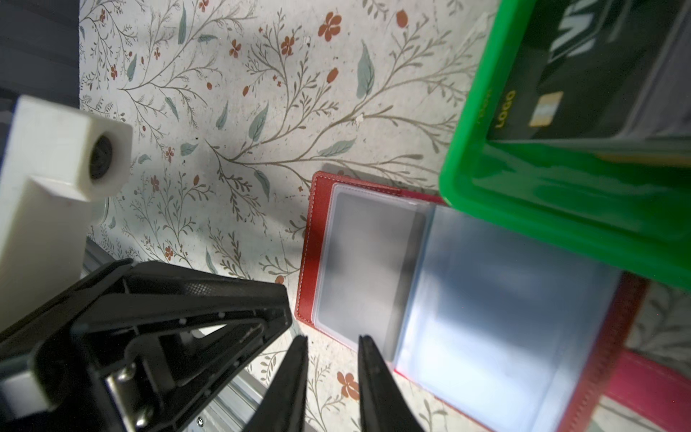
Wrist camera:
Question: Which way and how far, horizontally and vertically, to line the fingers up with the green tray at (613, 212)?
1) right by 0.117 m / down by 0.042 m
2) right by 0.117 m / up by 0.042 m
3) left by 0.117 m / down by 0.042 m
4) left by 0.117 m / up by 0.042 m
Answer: 2

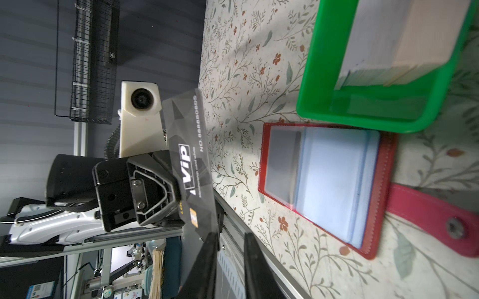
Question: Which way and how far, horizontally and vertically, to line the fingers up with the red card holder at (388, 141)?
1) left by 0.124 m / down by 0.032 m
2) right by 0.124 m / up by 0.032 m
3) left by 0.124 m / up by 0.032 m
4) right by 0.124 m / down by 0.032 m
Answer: 2

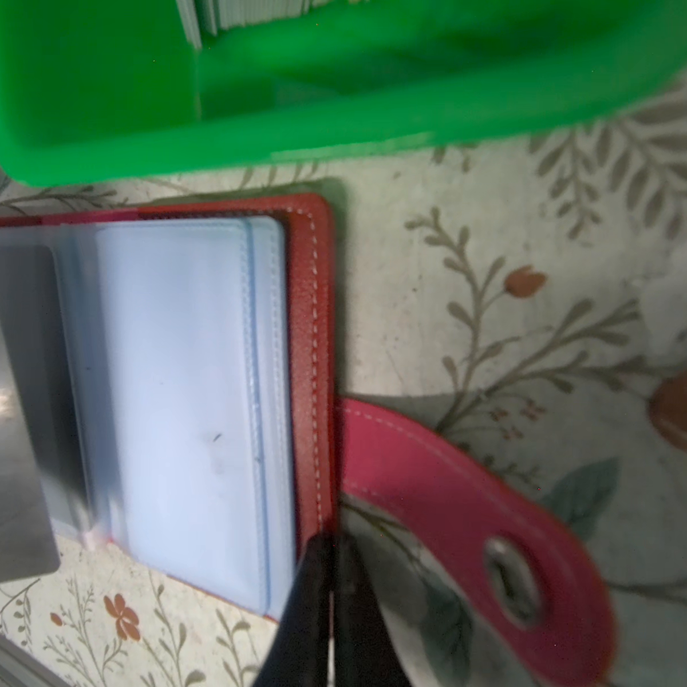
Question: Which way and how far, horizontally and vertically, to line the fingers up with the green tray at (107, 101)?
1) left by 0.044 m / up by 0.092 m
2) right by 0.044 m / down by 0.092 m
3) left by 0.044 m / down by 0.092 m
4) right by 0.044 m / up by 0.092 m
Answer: 1

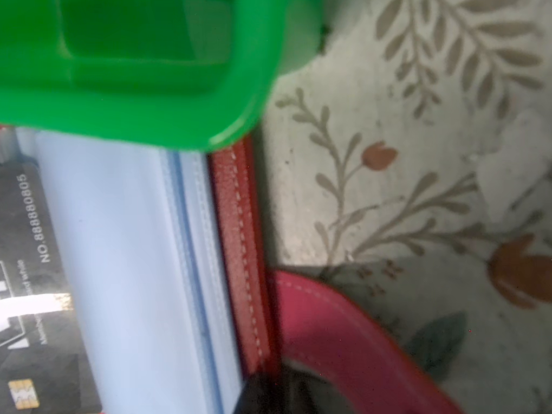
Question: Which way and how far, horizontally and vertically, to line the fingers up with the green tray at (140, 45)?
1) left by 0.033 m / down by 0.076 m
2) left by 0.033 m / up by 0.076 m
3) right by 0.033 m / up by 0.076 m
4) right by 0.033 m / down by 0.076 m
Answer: 2

